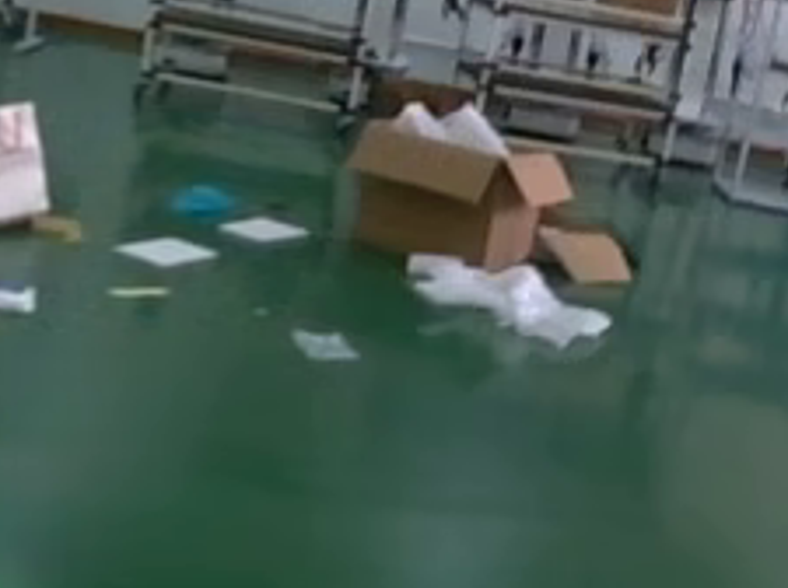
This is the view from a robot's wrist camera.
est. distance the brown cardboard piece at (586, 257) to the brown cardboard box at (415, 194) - 731 mm
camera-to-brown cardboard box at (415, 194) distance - 4474 mm
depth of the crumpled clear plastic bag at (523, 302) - 4129 mm
